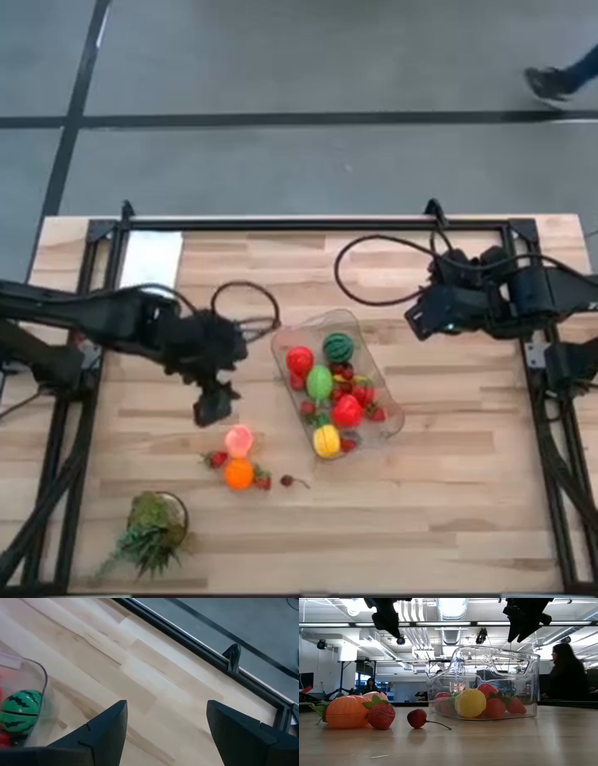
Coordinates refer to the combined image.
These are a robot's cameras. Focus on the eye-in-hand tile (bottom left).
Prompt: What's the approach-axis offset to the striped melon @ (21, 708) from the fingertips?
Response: 109 millimeters

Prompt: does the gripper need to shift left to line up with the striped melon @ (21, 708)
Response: Yes

